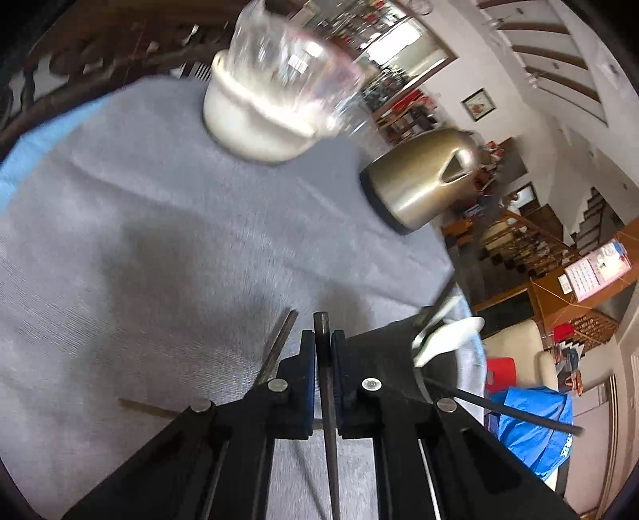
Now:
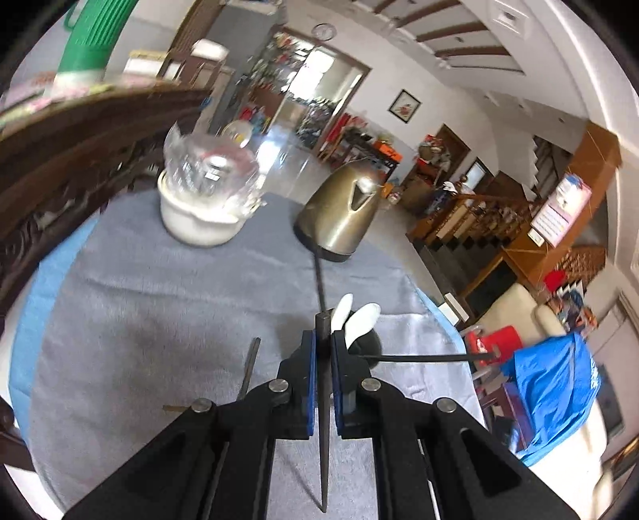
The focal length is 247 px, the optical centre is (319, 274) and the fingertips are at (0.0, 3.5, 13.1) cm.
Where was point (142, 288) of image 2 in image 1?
[141, 190]
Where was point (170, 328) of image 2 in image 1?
[171, 259]
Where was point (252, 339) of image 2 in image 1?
[284, 308]
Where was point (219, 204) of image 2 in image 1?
[292, 105]
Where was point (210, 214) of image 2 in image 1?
[276, 112]
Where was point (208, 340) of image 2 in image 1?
[224, 291]
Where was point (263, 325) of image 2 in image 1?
[304, 291]
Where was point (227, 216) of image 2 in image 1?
[300, 123]
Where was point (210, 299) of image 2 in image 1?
[239, 232]
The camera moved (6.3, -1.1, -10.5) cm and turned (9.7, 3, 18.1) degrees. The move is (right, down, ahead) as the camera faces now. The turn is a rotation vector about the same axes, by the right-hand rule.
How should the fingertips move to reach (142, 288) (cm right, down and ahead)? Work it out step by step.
In image 1: (141, 190)
Lens distortion: too large to triangulate
Depth by eye ~ 26.2 cm
Right of the camera ~ -23.3 cm
Down from the camera ~ 1.8 cm
Offset = (right, down, depth) - fingertips = (-23.3, 1.8, 26.2) - (0.0, 3.5, 13.1) = (-23.3, -1.7, 13.1) cm
Would closing now pinch that exact spot? no
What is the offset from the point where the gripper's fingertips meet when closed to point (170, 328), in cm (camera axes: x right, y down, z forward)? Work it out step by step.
In image 1: (171, 259)
Lens distortion: too large to triangulate
Depth by eye ~ 25.2 cm
Right of the camera ~ -18.0 cm
Down from the camera ~ 6.5 cm
Offset = (right, down, depth) - fingertips = (-18.0, 6.5, 25.2) - (0.0, 3.5, 13.1) = (-18.0, 3.0, 12.1) cm
Would closing now pinch that exact spot? no
